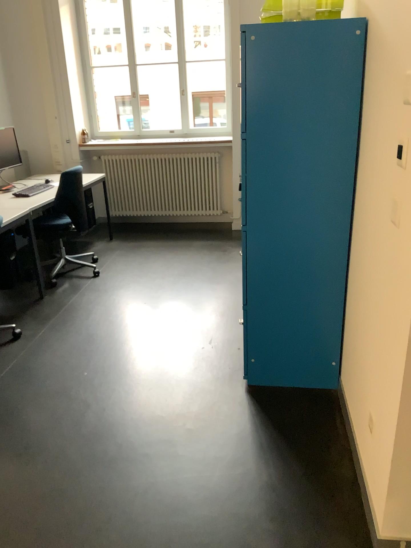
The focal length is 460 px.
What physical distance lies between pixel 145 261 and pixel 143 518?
9.47 feet

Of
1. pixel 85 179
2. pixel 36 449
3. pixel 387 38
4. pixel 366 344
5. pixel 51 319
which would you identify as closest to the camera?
pixel 387 38

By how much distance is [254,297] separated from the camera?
2.29 meters

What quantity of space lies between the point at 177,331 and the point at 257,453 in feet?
4.02

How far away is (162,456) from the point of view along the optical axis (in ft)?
6.62

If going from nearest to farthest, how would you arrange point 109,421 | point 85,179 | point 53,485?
point 53,485 → point 109,421 → point 85,179

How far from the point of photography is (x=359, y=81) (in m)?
1.89

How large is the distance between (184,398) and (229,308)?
1.12 m

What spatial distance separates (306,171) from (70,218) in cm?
318

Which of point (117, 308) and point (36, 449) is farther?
point (117, 308)

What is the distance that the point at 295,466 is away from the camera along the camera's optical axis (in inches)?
76.0

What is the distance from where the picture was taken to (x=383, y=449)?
1.49 metres

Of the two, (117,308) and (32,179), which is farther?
(32,179)

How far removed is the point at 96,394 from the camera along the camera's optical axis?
2465 millimetres

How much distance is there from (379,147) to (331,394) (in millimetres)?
1347

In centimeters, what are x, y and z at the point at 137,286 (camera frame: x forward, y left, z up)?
(384, 57, -16)

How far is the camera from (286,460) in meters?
1.97

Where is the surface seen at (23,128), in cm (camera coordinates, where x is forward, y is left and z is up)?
(486, 193, 148)

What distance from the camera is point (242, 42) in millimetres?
1903

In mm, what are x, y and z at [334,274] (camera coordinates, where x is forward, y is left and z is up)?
(2205, -624, -29)

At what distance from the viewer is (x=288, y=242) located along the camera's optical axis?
2172 mm

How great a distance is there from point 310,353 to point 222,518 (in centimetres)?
96

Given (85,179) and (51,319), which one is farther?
(85,179)
